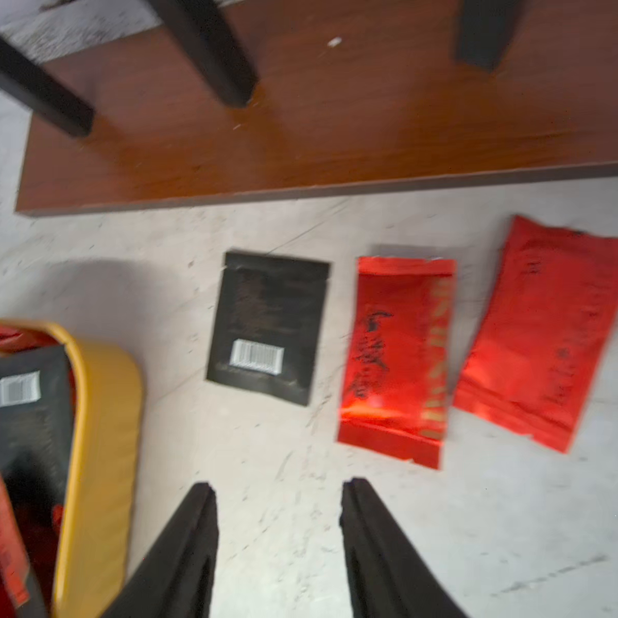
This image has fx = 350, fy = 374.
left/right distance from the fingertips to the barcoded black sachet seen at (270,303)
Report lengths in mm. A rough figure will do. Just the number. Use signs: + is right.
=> -6
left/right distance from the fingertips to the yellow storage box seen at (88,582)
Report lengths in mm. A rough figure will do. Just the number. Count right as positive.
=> -115
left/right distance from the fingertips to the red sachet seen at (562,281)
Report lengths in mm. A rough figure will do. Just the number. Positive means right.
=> +141
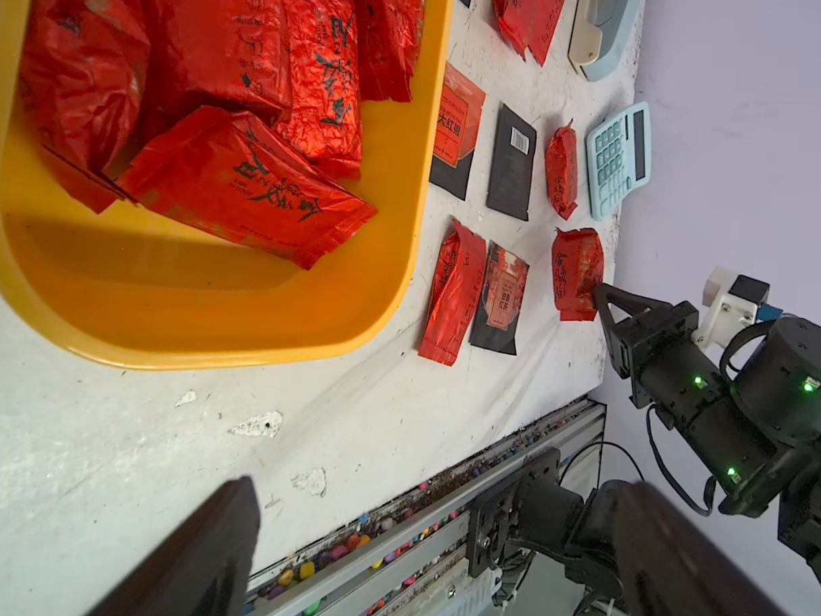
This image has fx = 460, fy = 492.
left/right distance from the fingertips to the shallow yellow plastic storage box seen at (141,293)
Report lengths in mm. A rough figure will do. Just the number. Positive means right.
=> -124
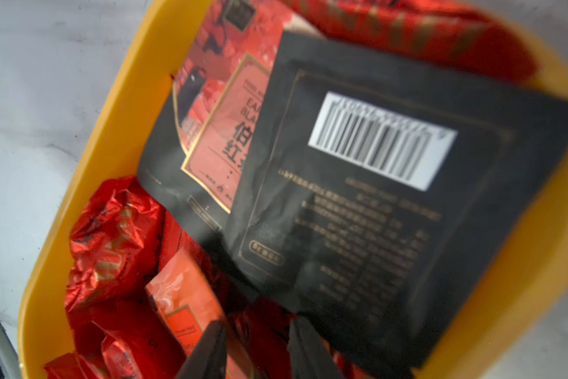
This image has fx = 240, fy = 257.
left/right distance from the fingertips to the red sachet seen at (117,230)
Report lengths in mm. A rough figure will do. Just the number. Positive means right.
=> -78
